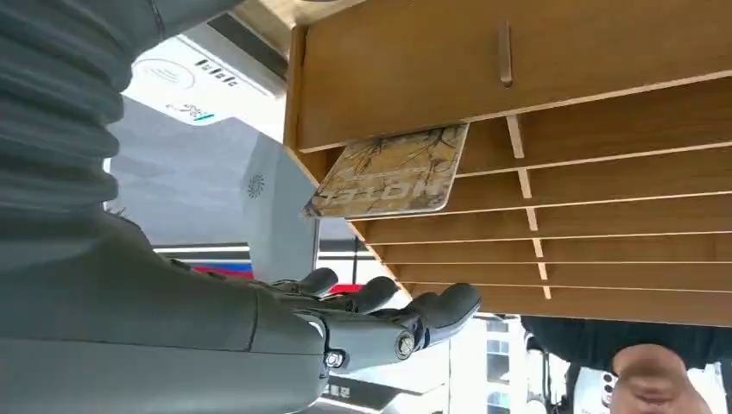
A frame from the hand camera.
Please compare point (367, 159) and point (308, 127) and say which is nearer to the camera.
Point (367, 159).
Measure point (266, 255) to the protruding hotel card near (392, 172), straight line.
Approx. 119.0 cm.
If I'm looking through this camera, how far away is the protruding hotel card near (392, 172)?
Approx. 13.0 cm.
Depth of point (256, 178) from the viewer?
Approx. 138.5 cm.
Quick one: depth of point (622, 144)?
Approx. 12.9 cm.
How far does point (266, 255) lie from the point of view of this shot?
Approx. 125.6 cm.
